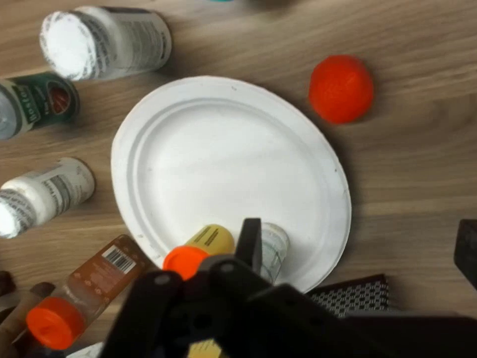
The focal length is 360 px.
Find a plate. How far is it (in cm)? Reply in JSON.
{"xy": [220, 164], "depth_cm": 32.2}
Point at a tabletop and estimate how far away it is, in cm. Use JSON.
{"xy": [444, 149], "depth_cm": 27.2}
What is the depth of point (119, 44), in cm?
23.5
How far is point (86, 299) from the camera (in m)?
0.318
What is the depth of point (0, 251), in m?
0.448
